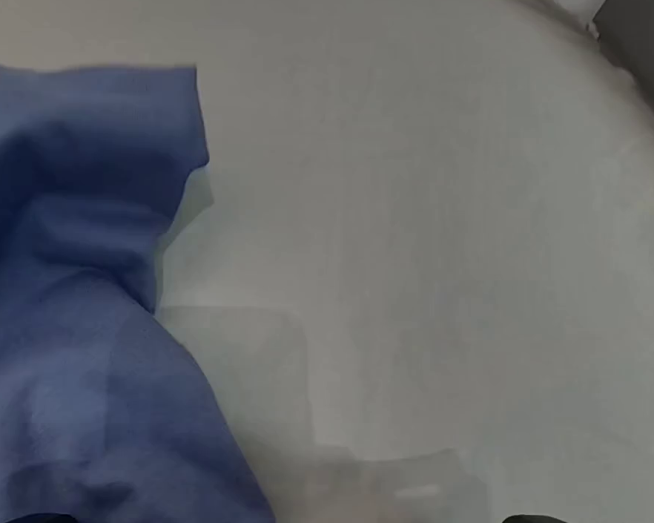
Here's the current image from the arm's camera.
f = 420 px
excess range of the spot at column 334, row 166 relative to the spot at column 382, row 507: 6.8 centimeters
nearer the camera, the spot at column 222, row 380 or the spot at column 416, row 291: The spot at column 222, row 380
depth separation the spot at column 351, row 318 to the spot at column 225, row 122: 3.1 centimeters
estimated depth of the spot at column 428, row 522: 10.4 centimeters
